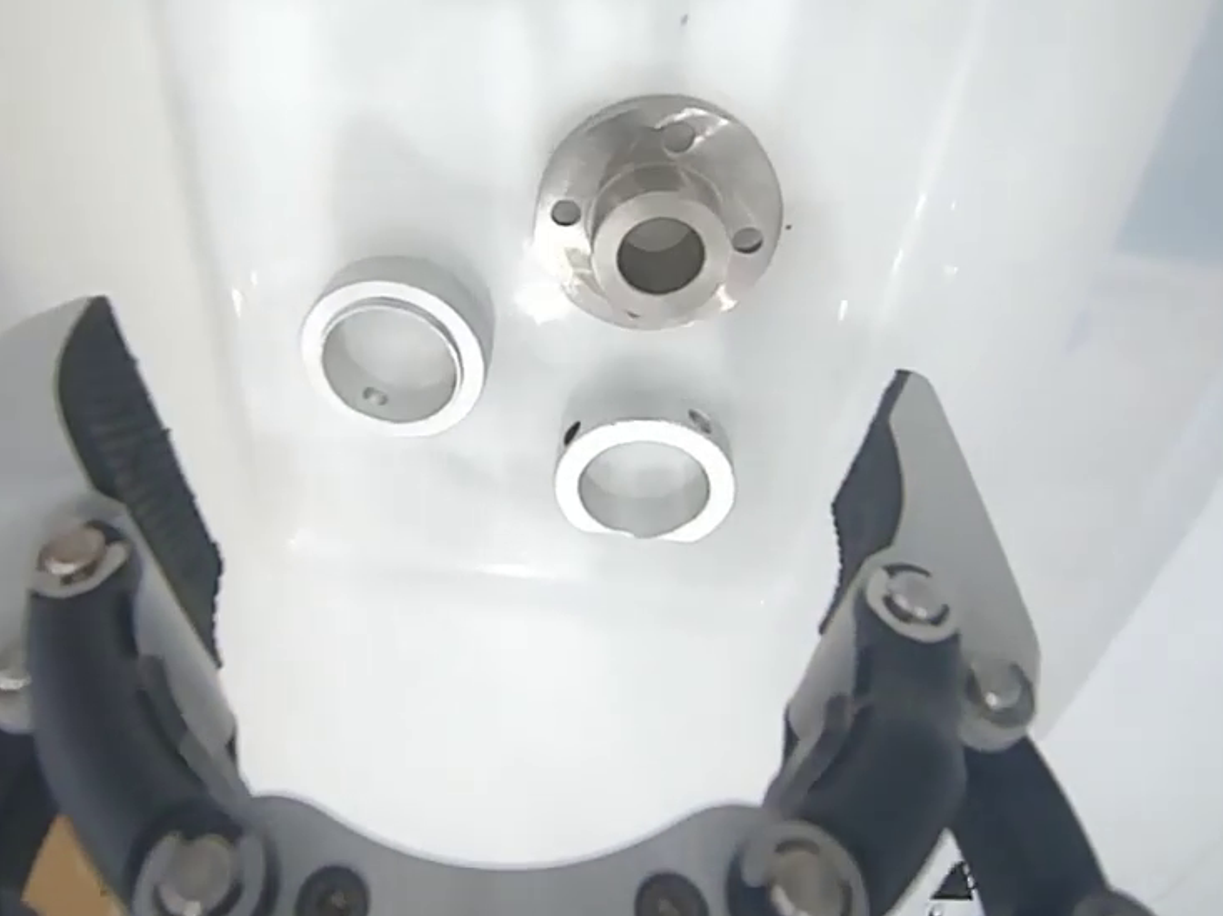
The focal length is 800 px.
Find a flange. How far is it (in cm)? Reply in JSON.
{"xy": [656, 202], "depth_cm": 16.3}
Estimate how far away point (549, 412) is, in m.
0.226
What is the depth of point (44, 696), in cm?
7.0
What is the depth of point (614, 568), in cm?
25.7
